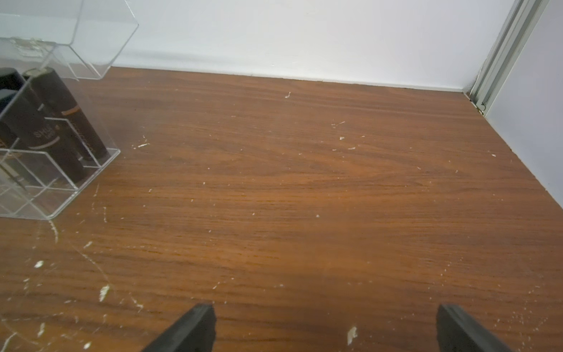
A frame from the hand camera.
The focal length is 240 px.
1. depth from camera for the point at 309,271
I'd estimate 7.3 inches.
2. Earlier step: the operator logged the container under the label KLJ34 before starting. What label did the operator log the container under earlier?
The container was logged under the label KLJ34.
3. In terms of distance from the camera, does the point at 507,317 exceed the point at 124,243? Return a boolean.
False
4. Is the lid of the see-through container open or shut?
The clear lid is open.
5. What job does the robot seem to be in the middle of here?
Possibly handling dark tubes in a clear box
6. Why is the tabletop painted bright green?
It isn't green; it's brown wood-grain.
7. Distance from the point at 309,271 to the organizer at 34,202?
9.7 inches or so.
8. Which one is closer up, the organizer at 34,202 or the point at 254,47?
The organizer at 34,202 is the nearer one.
